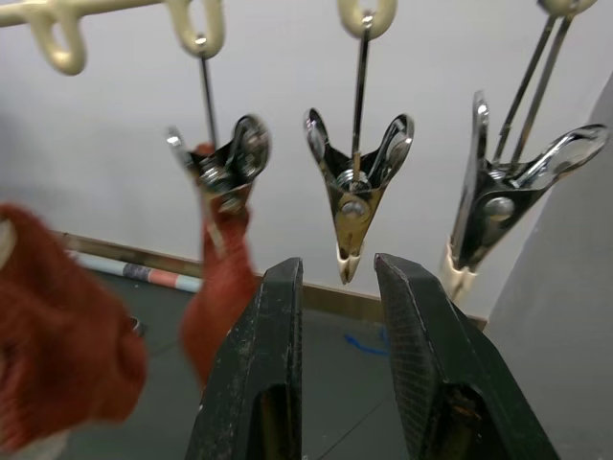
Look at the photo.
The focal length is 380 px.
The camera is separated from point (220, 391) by 6.2 cm.
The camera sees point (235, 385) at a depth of 6.2 cm.
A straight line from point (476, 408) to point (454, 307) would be 2.0 cm long.
